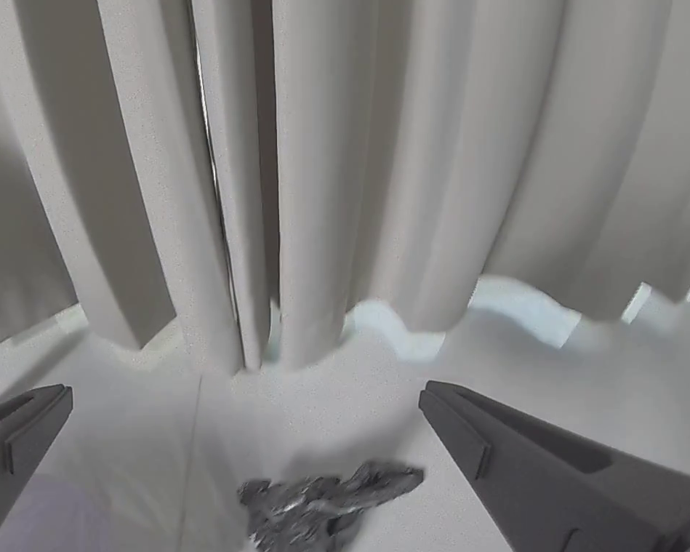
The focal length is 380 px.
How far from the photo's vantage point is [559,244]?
1.595 feet

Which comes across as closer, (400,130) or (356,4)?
(356,4)

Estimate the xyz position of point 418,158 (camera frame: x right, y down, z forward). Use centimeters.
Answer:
(7.6, -11.3, 36.8)

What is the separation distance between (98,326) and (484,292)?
551mm

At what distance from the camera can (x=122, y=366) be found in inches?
17.24

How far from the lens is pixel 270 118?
0.828ft

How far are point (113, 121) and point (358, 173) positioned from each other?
0.734ft

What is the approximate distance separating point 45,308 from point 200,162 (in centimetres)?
39.6

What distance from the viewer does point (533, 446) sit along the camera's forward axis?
0.230ft

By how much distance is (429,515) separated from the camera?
1.222ft

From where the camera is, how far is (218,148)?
0.779ft

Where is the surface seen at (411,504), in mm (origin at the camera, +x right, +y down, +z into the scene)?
(77, 236, 380)

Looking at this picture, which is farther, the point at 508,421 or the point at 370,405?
the point at 370,405

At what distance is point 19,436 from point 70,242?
13.20 inches

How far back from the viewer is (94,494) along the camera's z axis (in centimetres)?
32.5

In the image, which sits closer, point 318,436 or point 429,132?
point 429,132

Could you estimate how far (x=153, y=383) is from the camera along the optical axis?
431mm

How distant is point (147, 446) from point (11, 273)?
0.929 ft

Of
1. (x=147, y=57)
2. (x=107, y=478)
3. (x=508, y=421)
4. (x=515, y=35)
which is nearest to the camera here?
(x=508, y=421)

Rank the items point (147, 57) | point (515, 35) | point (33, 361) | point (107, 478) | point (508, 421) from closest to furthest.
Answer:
point (508, 421), point (147, 57), point (515, 35), point (107, 478), point (33, 361)

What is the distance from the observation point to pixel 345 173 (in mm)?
290

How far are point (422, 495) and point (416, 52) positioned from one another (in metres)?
0.43

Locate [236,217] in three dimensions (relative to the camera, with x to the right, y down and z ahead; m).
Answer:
(-0.083, -0.045, 0.281)
